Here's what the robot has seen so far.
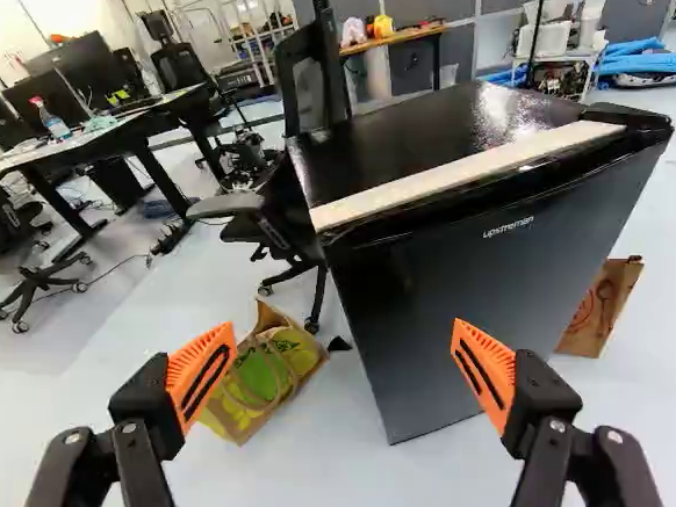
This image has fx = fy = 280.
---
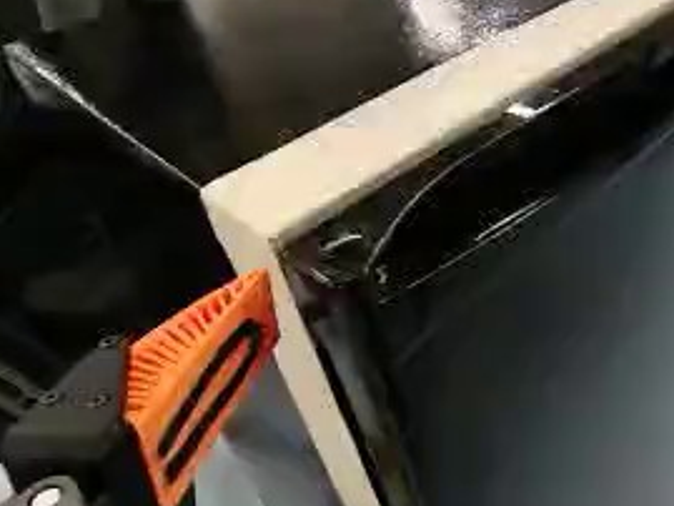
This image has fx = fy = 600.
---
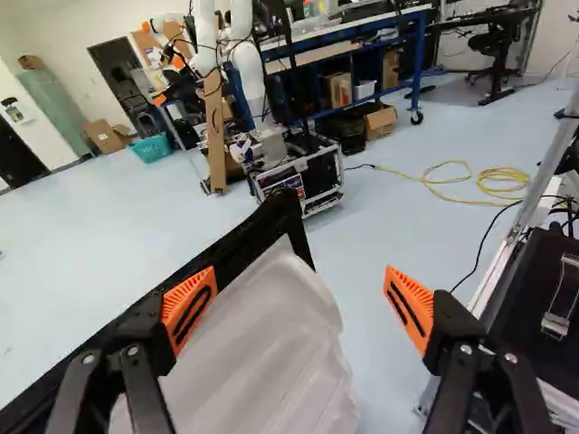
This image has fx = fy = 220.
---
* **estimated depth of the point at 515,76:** 117.7 inches
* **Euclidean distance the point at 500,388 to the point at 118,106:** 287.9 inches
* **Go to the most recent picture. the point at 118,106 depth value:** 199.8 inches
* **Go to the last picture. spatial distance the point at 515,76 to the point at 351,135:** 121.4 inches
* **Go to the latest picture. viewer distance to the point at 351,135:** 81.6 inches
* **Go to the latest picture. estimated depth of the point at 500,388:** 3.7 inches
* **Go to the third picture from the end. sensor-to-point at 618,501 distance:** 2.9 inches
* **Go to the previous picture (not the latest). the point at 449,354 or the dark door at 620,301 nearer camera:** The point at 449,354
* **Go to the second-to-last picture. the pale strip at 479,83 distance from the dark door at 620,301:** 4.6 inches
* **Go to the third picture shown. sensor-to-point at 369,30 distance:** 70.0 inches
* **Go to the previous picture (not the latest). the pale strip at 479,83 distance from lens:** 8.7 inches
